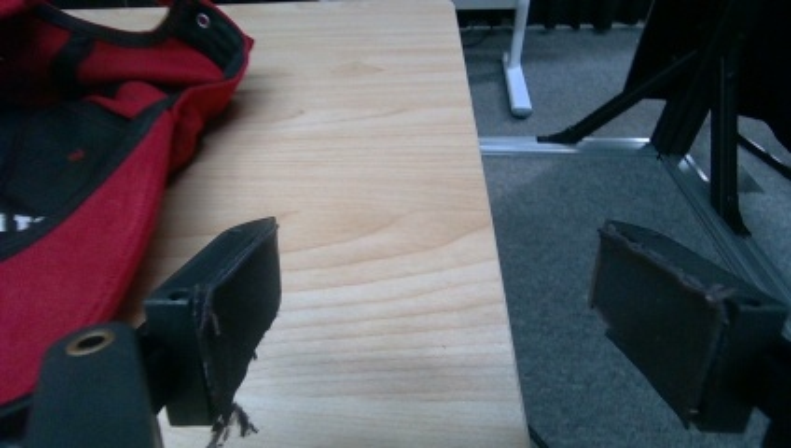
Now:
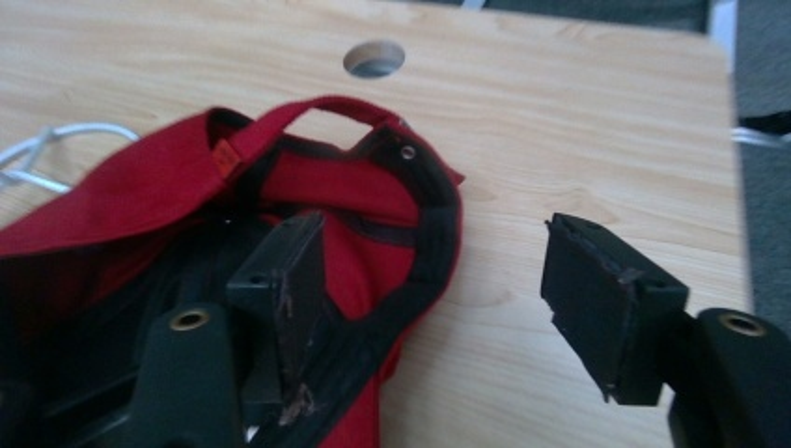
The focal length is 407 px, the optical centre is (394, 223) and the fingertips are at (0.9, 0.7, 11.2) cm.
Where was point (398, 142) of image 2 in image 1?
[193, 9]
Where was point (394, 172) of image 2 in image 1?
[197, 46]
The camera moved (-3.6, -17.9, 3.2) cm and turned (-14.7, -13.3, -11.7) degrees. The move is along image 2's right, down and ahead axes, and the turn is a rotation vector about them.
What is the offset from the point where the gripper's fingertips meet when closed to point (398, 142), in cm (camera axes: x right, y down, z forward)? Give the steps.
Match in image 1: (193, 9)
Lens distortion: small
With the camera's turn undone = (193, 9) rotated by (14.7, 13.3, 11.7) degrees = (335, -157)
Shift in y = -157 - 142 = -299 px
Pixels from centre = -157 - 223 = -380 px
Depth = (focal length * move down - pixels from centre * move ahead) / shift = (407 * (-17.9) - (-380) * 3.2) / (-299) = (-7285.3 - (-1216)) / (-299) = -6069.3 / (-299) = 20.3 cm
Right of the camera = (x - centre x) * depth / focal length = (398 - 394) * 20.3 / 407 = 0.2 cm
Down from the camera = (y - centre y) * depth / focal length = (142 - 223) * 20.3 / 407 = -4.0 cm
From the fingertips = (right, down, depth) - fingertips = (0.2, -4.0, 20.3) - (0.9, 0.7, 11.2) = (-0.7, -4.7, 9.1) cm
Between the fingers? no
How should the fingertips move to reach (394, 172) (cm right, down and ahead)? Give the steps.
Match in image 1: (197, 46)
Lens distortion: small
With the camera's turn undone = (197, 46) rotated by (14.7, 13.3, 11.7) degrees = (334, -109)
Shift in y = -109 - 172 = -281 px
Pixels from centre = -109 - 223 = -332 px
Depth = (focal length * move down - pixels from centre * move ahead) / shift = (407 * (-17.9) - (-332) * 3.2) / (-281) = (-7285.3 - (-1062.4)) / (-281) = -6222.9 / (-281) = 22.1 cm
Right of the camera = (x - centre x) * depth / focal length = (394 - 394) * 22.1 / 407 = 0.0 cm
Down from the camera = (y - centre y) * depth / focal length = (172 - 223) * 22.1 / 407 = -2.8 cm
From the fingertips = (right, down, depth) - fingertips = (0.0, -2.8, 22.1) - (0.9, 0.7, 11.2) = (-0.9, -3.5, 10.9) cm
Between the fingers? no
